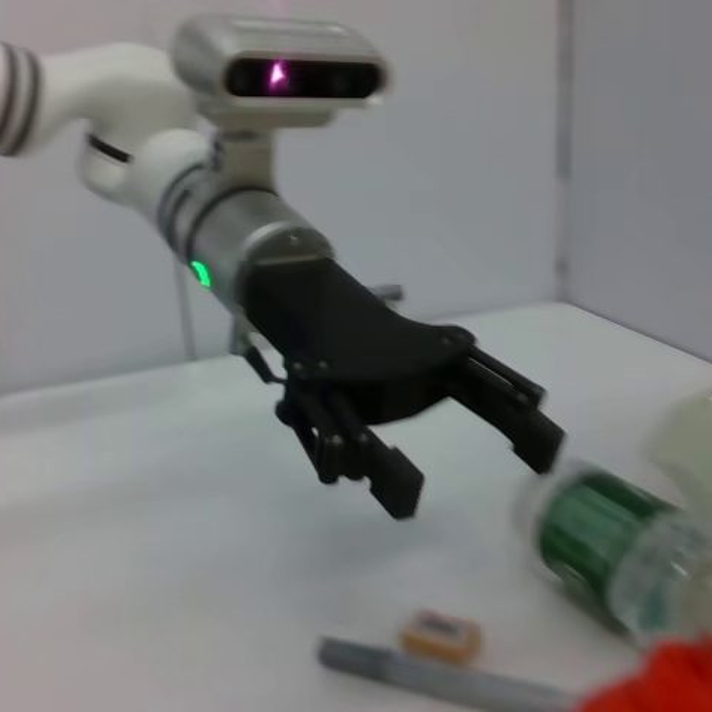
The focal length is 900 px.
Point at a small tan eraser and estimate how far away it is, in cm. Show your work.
Location: (438, 637)
Opposite edges: (403, 628), (480, 646)
Span in the image = √((480 - 403)² + (646 - 628)²) = 79 px
Real span ≈ 3.7 cm
Distance from the camera = focal length · real span / span in the image = 900 · 3.7 / 79 = 42.2 cm
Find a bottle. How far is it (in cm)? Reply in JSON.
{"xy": [637, 559], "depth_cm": 40.7}
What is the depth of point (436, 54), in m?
0.881
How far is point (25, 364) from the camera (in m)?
0.865
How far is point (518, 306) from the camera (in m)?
0.988
